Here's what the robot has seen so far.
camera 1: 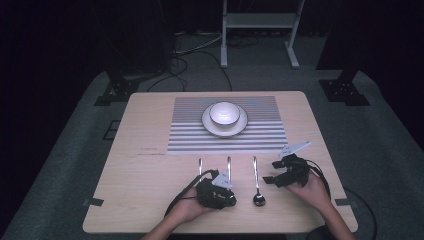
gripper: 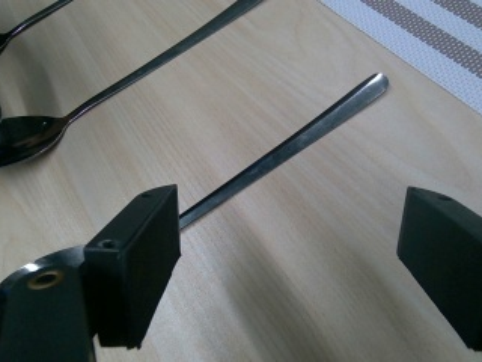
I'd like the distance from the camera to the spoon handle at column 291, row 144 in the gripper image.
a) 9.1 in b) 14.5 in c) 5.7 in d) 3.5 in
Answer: c) 5.7 in
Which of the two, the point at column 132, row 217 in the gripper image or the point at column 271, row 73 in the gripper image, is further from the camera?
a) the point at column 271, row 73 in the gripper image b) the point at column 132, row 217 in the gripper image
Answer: a) the point at column 271, row 73 in the gripper image
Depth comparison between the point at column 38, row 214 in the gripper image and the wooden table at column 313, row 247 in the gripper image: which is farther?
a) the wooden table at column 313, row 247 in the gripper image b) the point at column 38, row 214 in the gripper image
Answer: b) the point at column 38, row 214 in the gripper image
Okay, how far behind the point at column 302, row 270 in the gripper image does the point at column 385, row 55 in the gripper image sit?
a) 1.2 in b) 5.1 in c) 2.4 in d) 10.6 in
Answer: a) 1.2 in
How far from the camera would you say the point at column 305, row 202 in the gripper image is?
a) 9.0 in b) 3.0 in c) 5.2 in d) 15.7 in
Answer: c) 5.2 in
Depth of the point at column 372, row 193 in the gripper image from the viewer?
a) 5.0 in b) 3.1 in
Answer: a) 5.0 in
